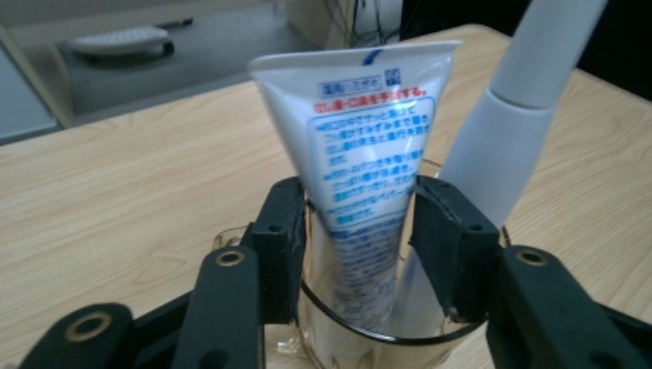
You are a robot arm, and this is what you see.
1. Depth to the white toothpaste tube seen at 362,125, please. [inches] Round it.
Approximately 3 inches.
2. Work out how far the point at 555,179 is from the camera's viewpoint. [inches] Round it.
Roughly 11 inches.
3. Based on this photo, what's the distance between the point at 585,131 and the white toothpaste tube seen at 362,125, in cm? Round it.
They're about 34 centimeters apart.
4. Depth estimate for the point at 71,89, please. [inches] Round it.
About 52 inches.
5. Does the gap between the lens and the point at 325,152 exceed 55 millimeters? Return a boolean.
True
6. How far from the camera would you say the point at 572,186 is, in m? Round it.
Around 0.27 meters.
